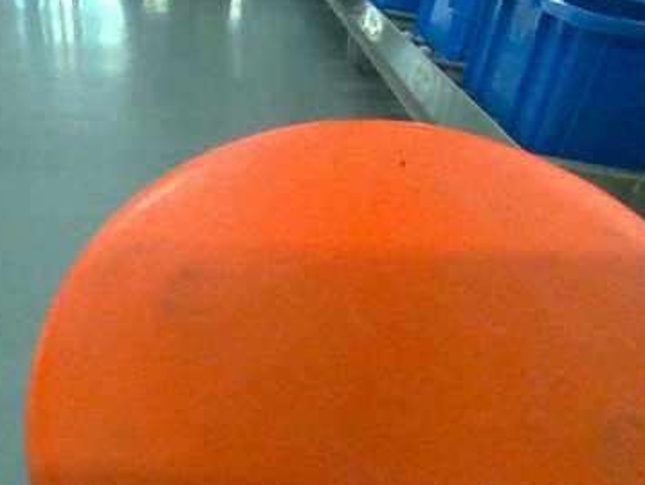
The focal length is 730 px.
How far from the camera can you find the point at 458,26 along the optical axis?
1284 mm

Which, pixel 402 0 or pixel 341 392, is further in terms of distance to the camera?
pixel 402 0

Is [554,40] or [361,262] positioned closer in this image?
[361,262]

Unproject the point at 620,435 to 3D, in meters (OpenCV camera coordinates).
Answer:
(0.028, 0.018, 0.069)

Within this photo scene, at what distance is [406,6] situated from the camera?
166.9cm

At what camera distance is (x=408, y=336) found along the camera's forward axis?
72 millimetres

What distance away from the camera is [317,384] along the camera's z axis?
0.07 meters

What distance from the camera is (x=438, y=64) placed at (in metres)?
1.23

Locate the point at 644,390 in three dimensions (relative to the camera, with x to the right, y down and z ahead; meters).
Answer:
(0.030, 0.014, 0.072)

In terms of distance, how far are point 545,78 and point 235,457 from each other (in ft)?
2.86

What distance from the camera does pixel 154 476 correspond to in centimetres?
6.5

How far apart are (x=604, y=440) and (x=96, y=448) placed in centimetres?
4.8

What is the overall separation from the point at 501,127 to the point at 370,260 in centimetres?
93.3

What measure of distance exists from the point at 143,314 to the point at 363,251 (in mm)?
24

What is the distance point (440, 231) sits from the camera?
3.12 inches

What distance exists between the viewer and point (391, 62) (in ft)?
4.73
